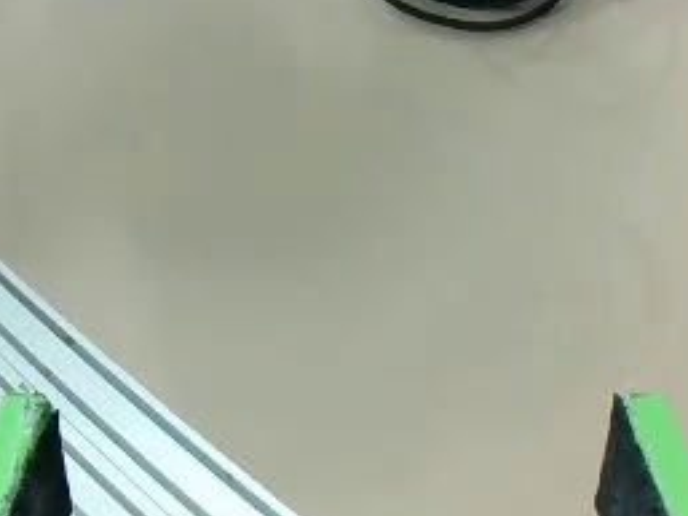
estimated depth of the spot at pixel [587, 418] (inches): 16.0
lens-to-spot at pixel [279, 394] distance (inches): 18.1
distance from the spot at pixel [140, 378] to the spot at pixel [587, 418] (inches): 8.9
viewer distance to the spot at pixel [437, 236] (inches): 17.8
